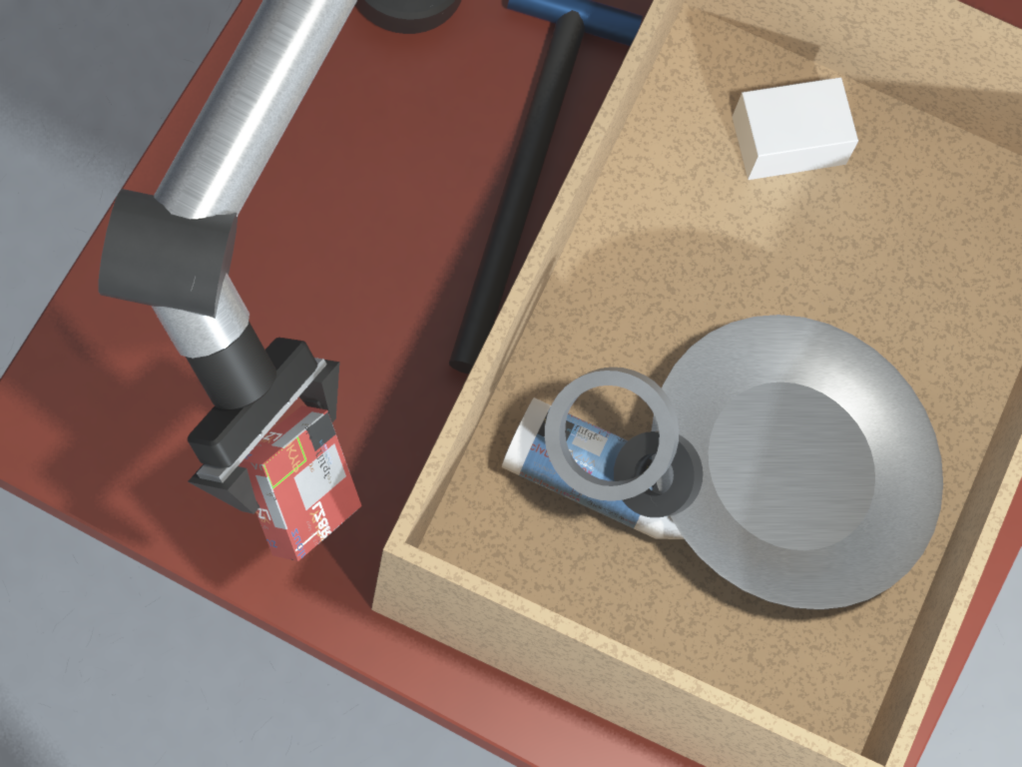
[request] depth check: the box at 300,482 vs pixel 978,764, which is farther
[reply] Pixel 978,764.
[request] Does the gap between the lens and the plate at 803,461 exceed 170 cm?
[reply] Yes.
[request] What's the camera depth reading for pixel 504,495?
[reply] 222 cm.
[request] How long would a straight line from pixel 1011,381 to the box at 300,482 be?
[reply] 62 cm.
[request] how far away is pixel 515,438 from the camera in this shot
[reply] 217 cm.
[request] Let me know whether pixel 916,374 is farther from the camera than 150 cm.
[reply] Yes.
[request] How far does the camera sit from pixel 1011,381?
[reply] 229 cm.
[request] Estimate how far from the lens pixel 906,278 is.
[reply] 231 cm.
